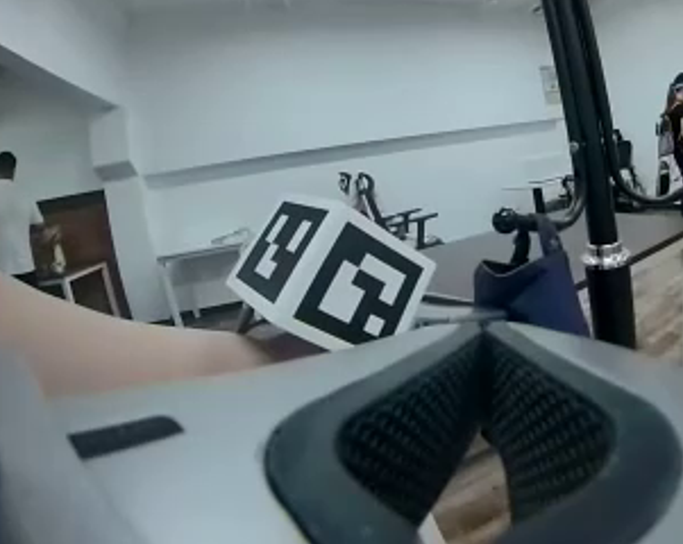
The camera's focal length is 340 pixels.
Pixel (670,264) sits 1.86 m from the camera.
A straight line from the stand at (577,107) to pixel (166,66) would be 3.91 m long.
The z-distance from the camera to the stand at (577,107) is 0.24 m.
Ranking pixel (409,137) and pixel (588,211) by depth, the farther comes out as pixel (409,137).
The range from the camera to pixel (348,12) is 2.98 m.
